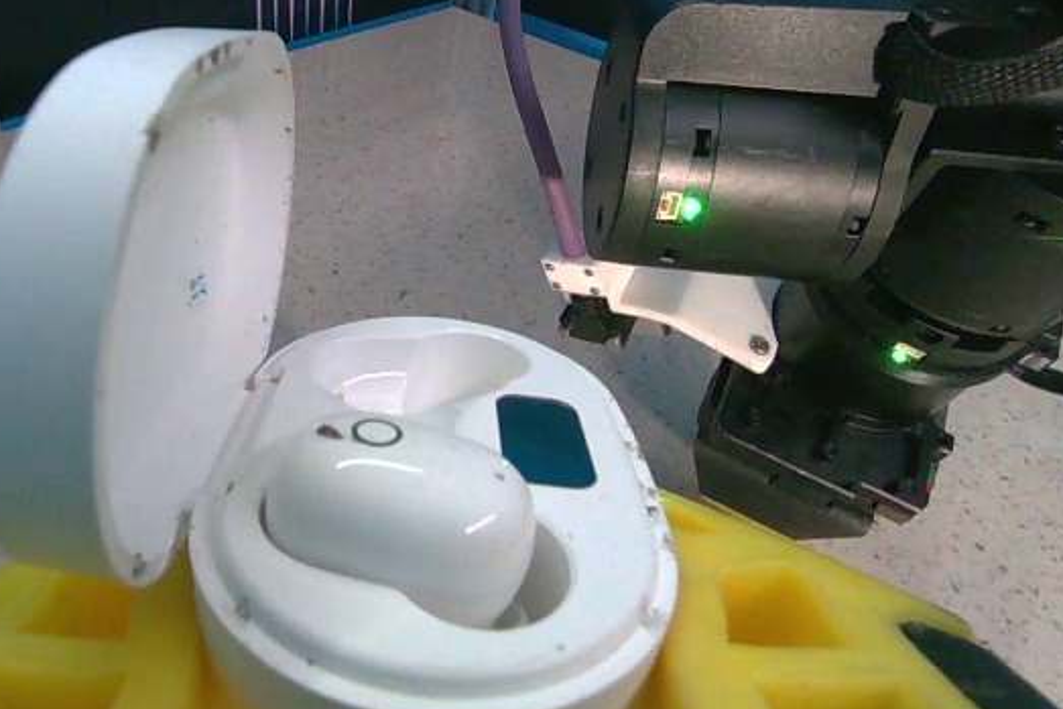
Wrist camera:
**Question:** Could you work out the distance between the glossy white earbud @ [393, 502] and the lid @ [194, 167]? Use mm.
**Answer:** 40

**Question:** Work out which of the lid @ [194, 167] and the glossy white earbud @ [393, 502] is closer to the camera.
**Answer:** glossy white earbud

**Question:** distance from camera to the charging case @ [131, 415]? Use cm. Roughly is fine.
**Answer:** 7

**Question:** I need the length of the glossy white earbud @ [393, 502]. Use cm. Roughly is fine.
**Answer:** 2

